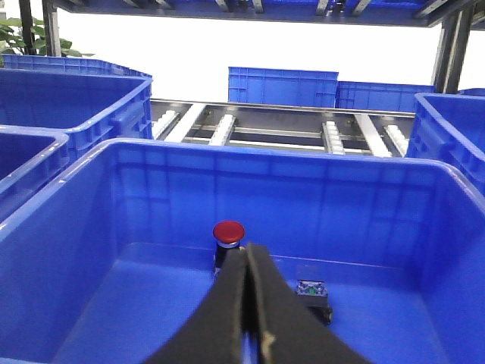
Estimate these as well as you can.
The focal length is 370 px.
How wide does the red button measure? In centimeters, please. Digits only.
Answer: 4
